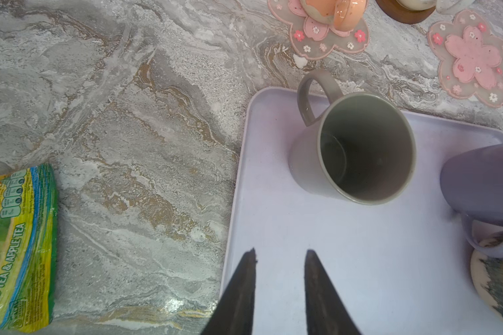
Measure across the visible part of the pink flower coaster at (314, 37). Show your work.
Actual span ~ 14.5 cm
Opposite edges: (267, 2), (359, 52)
Span in pixels = sqrt((359 - 267)**2 + (52 - 2)**2) = 105 px
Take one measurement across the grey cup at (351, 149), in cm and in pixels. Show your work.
Actual span ~ 7.9 cm
Opposite edges: (341, 198), (364, 92)
Span in pixels = sqrt((364 - 341)**2 + (198 - 92)**2) = 108 px
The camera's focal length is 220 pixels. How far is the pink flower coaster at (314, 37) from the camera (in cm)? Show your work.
Depth = focal length * actual span / span in pixels = 220 * 14.5 / 105 = 30.4 cm
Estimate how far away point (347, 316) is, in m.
0.061
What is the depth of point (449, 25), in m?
0.353
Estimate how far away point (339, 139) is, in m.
0.271
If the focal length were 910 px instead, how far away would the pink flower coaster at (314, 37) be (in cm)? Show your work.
Depth = focal length * actual span / span in pixels = 910 * 14.5 / 105 = 125.7 cm
